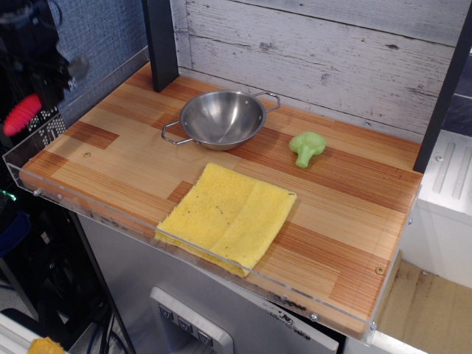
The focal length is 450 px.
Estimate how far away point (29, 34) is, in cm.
42.4
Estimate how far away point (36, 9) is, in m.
0.42
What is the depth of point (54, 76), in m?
0.45
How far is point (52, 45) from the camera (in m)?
0.45
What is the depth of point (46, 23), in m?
0.44
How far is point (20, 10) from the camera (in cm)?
40.3
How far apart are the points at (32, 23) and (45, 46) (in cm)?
2.8
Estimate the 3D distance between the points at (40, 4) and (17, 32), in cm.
3.6
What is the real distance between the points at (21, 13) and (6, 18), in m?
0.01
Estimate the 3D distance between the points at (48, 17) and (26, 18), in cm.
3.4
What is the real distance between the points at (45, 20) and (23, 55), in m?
0.04
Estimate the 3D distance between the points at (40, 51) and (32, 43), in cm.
1.3
